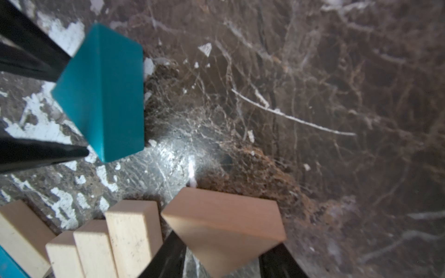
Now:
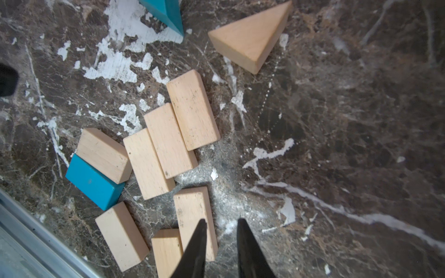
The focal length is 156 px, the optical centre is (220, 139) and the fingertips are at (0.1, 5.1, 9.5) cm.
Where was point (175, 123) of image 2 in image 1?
[111, 260]
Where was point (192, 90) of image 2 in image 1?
[137, 238]
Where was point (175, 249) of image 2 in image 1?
out of view
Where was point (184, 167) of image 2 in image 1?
out of view
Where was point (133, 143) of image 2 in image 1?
[58, 254]
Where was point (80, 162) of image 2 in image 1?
out of view
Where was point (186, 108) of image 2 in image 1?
[127, 252]
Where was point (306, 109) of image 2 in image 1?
out of view
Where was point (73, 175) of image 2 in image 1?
out of view
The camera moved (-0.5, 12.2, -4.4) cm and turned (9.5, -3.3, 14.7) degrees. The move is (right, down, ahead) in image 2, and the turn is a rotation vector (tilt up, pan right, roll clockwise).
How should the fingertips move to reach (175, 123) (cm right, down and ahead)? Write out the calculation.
Match in image 1: (111, 260)
Lens distortion: small
Without the rotation = (111, 260) rotated by (-9.5, 3.3, -14.7) degrees = (148, 330)
Parallax in y = 330 − 123 = 207 px
Pixels from centre = 330 − 139 = 191 px
Depth = (focal length × move down − pixels from centre × move ahead) ÷ parallax = (156 × 12.2 − 191 × (-4.4)) ÷ 207 = (1903.2 − (-840.4)) ÷ 207 = 2743.6 ÷ 207 = 13.3 cm
Right of the camera ≈ -3.9 cm
Down from the camera ≈ -1.2 cm
Offset = (right, down, depth) − fingertips = (-3.9, -1.2, 13.3) − (0.1, 5.1, 9.5) = (-4.0, -6.3, 3.8) cm
Would the fingertips close on that exact spot? no
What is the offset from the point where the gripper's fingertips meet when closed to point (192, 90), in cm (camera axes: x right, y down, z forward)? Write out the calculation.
Match in image 1: (137, 238)
Lens distortion: small
Without the rotation = (137, 238) rotated by (-9.5, 3.3, -14.7) degrees = (171, 295)
Parallax in y = 295 − 90 = 205 px
Pixels from centre = 295 − 139 = 156 px
Depth = (focal length × move down − pixels from centre × move ahead) ÷ parallax = (156 × 12.2 − 156 × (-4.4)) ÷ 205 = (1903.2 − (-686.4)) ÷ 205 = 2589.6 ÷ 205 = 12.6 cm
Right of the camera ≈ -2.3 cm
Down from the camera ≈ -3.7 cm
Offset = (right, down, depth) − fingertips = (-2.3, -3.7, 12.6) − (0.1, 5.1, 9.5) = (-2.4, -8.8, 3.1) cm
Would the fingertips close on that exact spot? no
